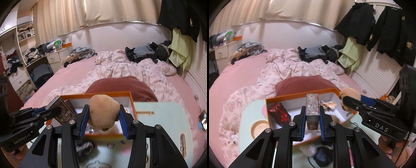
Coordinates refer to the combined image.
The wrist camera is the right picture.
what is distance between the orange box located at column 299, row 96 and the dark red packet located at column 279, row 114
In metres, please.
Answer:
distance from the orange box located at column 299, row 96 to the dark red packet located at column 279, row 114 is roughly 0.077 metres
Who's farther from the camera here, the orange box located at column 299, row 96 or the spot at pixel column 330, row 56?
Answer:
Comparing the spot at pixel column 330, row 56 and the orange box located at column 299, row 96, the more distant object is the spot at pixel column 330, row 56.
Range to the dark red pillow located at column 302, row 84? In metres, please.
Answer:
The camera's distance to the dark red pillow located at column 302, row 84 comes out to 0.338 metres.
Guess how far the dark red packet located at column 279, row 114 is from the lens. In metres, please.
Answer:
The estimated depth of the dark red packet located at column 279, row 114 from the camera is 0.175 metres.
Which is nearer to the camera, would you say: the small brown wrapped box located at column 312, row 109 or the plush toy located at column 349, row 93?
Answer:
Checking the small brown wrapped box located at column 312, row 109 against the plush toy located at column 349, row 93, the one with less depth is the small brown wrapped box.
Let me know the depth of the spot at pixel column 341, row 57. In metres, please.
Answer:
The camera's distance to the spot at pixel column 341, row 57 comes out to 1.093 metres.
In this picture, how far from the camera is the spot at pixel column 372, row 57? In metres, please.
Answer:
From the lens, the spot at pixel column 372, row 57 is about 0.731 metres away.
